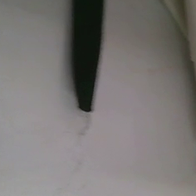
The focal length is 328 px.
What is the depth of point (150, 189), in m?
0.243
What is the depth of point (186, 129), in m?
0.250
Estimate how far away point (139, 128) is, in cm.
23.3
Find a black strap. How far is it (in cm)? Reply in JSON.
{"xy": [87, 18], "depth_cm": 20.3}
